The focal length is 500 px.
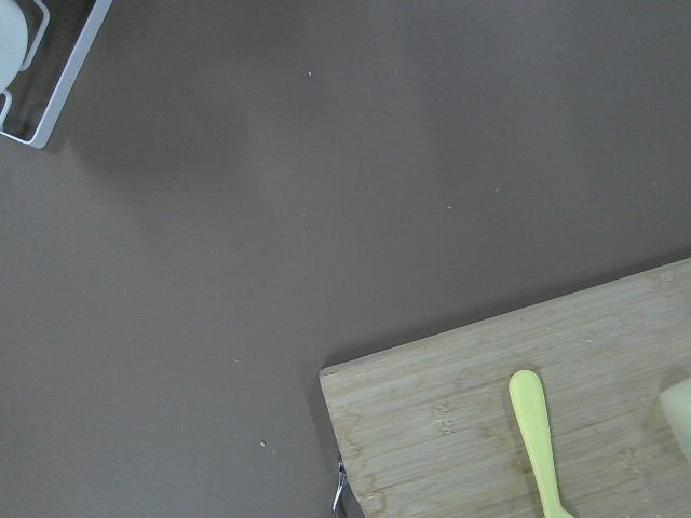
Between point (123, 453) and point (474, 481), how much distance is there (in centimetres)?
23.4

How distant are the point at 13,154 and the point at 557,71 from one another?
37.9 cm

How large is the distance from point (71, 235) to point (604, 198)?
36.8cm

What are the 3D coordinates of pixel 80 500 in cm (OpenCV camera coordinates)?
(-17.8, 16.0, 33.5)

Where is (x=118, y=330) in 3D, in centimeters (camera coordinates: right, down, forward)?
(-15.3, 4.6, 33.8)

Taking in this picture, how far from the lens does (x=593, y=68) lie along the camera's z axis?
0.355 metres

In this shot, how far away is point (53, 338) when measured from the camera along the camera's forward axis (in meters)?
0.337

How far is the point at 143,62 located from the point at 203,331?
0.618ft

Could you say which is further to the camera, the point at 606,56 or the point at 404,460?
the point at 606,56

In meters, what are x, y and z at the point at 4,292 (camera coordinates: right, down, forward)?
(-0.229, 0.021, 0.336)

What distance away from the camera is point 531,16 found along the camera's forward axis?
353mm

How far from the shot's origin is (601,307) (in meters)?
0.337

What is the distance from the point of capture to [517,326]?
13.17 inches

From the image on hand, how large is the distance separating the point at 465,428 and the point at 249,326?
159 millimetres

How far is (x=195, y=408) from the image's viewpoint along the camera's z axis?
34.0cm

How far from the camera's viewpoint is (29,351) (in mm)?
336

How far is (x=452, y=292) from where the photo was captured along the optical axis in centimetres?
34.8

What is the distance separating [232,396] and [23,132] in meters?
0.227

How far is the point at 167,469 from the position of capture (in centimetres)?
33.8
